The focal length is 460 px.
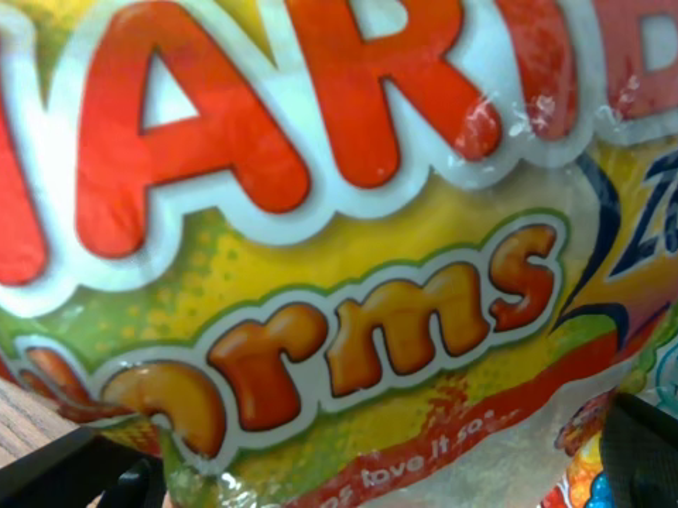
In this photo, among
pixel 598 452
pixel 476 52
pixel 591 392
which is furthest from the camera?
pixel 598 452

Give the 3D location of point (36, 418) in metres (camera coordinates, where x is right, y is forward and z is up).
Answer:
(-0.064, 0.103, -0.035)

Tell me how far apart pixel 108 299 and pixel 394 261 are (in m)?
0.029

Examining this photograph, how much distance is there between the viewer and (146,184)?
0.044 meters

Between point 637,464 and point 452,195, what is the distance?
68 millimetres

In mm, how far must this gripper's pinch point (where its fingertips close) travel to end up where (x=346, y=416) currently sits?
42

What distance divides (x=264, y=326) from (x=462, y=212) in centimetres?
2.4

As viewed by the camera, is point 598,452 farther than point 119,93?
Yes

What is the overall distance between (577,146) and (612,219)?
0.011 metres

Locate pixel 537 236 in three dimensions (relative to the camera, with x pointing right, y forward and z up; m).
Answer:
(0.022, 0.048, 0.002)

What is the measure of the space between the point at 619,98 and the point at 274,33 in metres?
0.035

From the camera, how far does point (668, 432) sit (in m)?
0.070

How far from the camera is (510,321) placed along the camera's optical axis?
0.053 m

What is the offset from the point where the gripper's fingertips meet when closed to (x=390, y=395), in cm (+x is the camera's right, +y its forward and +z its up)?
(-0.3, -3.9, 1.7)

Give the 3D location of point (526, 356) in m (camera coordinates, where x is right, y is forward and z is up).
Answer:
(0.024, 0.057, -0.013)

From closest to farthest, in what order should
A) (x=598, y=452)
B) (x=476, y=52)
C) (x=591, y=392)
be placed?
1. (x=476, y=52)
2. (x=591, y=392)
3. (x=598, y=452)

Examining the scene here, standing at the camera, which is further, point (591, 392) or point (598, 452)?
point (598, 452)

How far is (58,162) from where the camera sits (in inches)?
1.75

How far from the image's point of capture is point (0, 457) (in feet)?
0.361

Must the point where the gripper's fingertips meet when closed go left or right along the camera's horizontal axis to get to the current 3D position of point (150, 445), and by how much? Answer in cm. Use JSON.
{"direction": "left", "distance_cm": 3.3}

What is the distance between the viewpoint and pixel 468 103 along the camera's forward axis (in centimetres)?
4.3

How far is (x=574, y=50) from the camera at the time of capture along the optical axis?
0.042m

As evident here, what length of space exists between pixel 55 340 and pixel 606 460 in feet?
0.318

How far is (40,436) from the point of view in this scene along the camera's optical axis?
0.106 m

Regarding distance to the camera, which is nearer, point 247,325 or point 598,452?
point 247,325

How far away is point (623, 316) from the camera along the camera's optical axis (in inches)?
2.26
